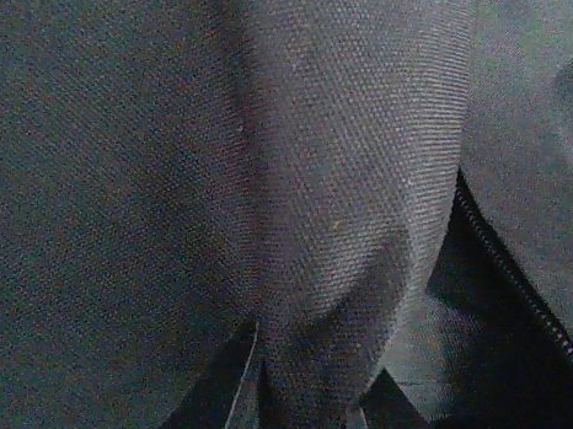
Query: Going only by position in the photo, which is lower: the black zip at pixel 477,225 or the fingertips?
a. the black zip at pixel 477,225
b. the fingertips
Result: b
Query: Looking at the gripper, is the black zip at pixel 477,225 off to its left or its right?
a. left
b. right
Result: b
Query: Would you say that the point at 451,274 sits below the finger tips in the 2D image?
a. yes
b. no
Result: b
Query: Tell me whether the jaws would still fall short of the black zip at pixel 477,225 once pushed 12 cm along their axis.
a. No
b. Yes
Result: a
